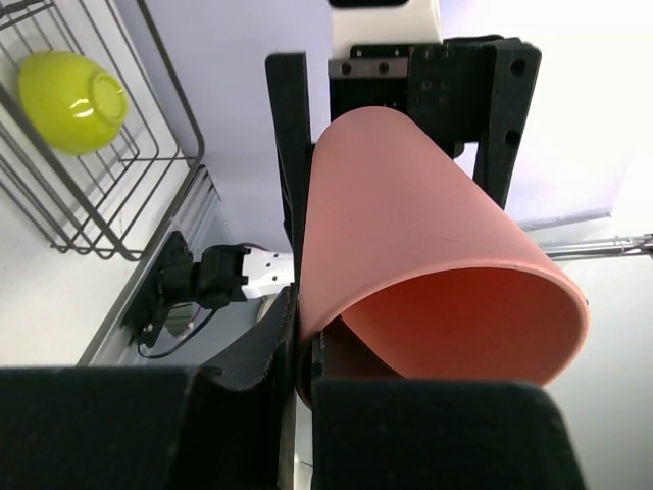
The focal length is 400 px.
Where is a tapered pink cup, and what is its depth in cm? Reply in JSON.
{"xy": [470, 301], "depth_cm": 15.6}
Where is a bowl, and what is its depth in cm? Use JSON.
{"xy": [73, 102], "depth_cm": 40.0}
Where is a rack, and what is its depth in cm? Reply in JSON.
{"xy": [105, 203], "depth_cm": 52.7}
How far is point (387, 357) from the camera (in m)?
0.154
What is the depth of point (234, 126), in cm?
76.0
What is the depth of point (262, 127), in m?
0.758
